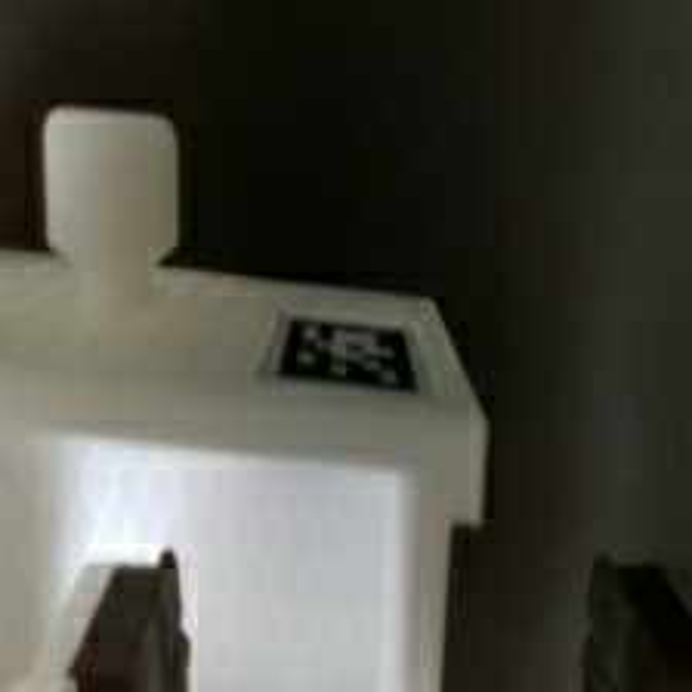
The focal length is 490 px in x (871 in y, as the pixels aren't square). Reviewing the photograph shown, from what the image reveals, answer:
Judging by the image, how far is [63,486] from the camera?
11.0cm

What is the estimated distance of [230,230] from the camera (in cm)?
10.2

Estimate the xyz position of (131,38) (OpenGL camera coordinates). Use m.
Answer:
(-0.044, 0.034, -0.098)

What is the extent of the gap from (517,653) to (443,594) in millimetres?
61

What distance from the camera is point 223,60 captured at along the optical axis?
0.098 metres

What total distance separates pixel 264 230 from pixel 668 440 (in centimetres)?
9.2

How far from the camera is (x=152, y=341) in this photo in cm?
7.0

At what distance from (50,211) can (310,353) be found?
0.040m

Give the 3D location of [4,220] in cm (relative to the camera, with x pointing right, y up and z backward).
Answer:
(-7.3, 1.4, -10.2)

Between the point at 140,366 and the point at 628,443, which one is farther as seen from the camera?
the point at 628,443

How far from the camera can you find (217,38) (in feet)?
0.320

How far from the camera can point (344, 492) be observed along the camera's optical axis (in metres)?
0.109

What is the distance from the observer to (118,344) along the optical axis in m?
0.068

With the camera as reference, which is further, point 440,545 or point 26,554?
point 26,554

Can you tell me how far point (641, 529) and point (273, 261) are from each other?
8.9cm

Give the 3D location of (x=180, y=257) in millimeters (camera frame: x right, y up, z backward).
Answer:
(-36, 10, -103)

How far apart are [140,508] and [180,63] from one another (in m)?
0.055

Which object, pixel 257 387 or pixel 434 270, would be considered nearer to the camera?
pixel 257 387

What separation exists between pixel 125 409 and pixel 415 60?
6.6 cm

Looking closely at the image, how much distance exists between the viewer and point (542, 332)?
4.12 inches

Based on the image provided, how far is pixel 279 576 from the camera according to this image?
0.368 feet
